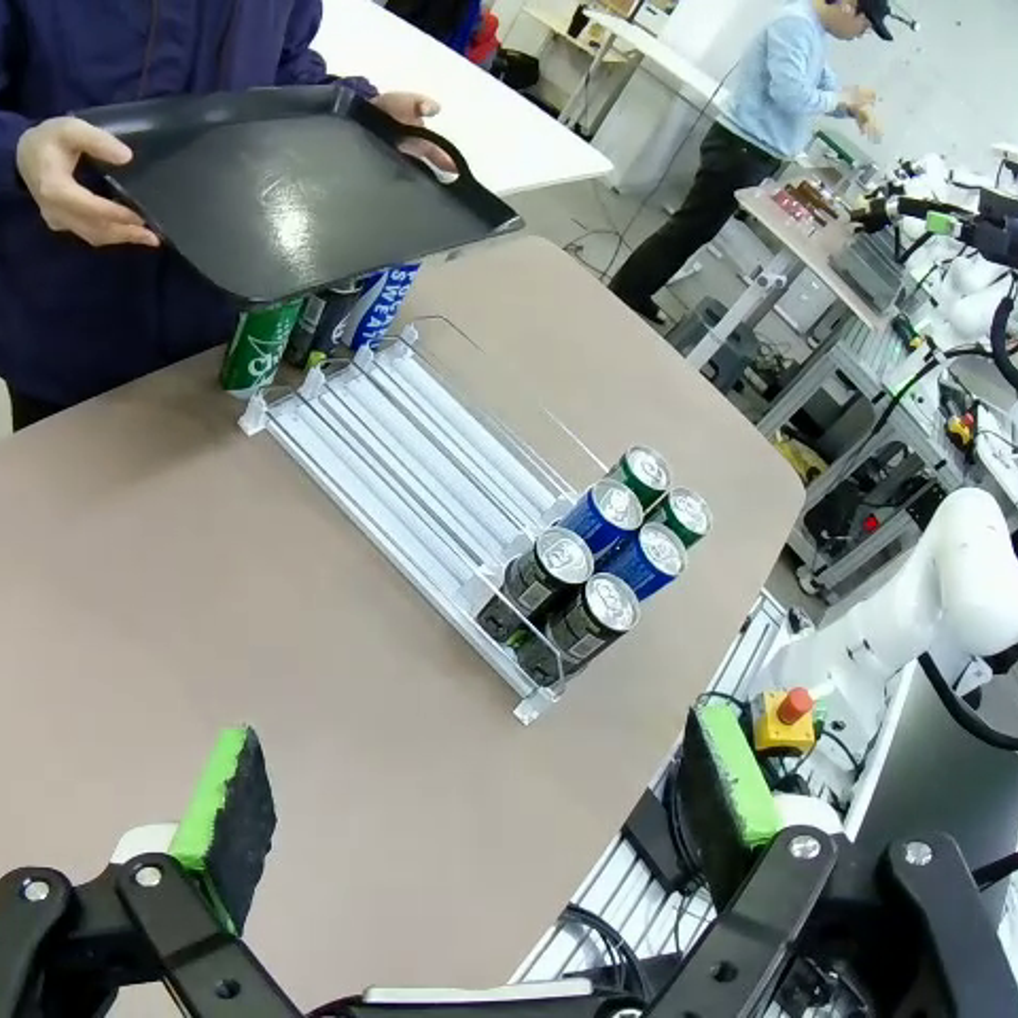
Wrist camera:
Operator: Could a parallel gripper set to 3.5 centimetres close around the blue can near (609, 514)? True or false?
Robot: False
